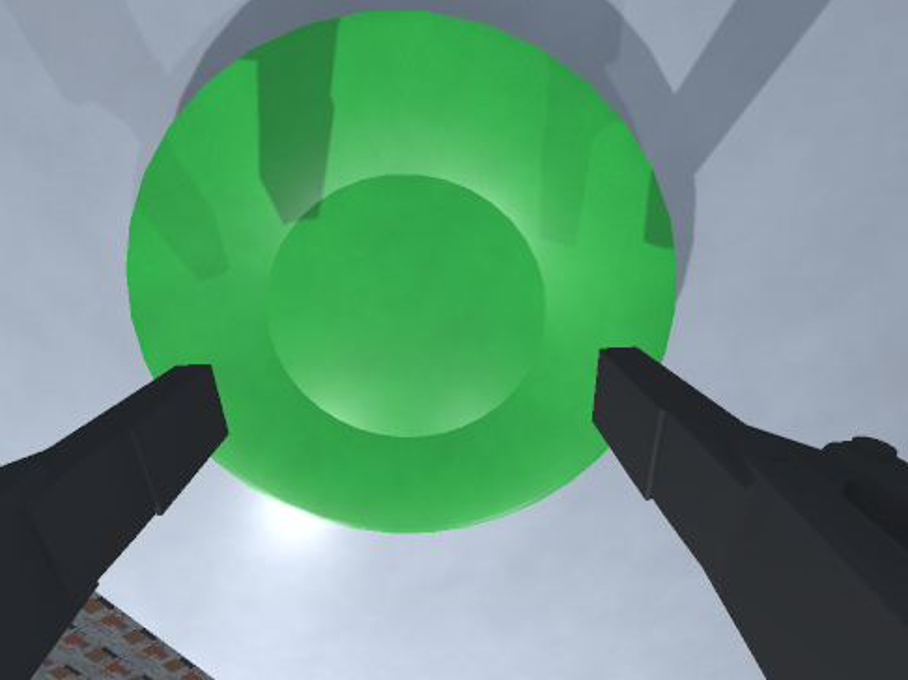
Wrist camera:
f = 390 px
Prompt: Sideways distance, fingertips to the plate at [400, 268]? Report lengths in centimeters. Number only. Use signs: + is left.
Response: 0.4

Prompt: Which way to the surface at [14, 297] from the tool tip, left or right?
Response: left

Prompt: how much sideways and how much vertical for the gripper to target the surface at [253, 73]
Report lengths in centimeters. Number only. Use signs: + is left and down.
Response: (4.3, -8.4)

